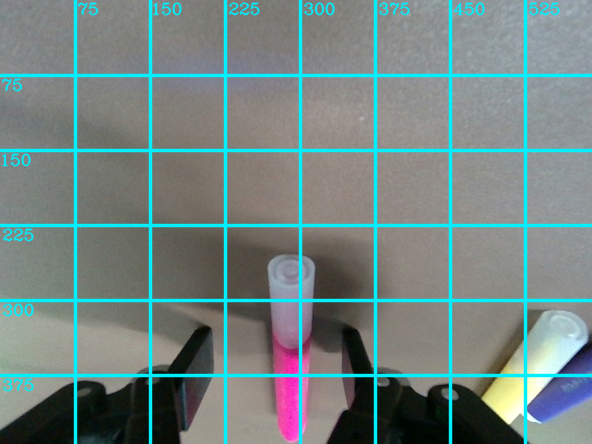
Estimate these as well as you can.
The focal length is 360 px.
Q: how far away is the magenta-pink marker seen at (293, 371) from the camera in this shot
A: Approximately 14.5 cm.
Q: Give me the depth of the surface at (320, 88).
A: Approximately 8.3 cm.
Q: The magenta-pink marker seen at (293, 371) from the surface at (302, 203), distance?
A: Approximately 7.7 cm.
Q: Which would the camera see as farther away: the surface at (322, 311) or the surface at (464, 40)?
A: The surface at (322, 311).
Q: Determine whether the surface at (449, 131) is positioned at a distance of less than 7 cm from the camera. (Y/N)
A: N.
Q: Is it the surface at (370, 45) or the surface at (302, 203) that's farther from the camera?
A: The surface at (302, 203).
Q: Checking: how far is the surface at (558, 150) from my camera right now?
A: Approximately 9.1 cm.
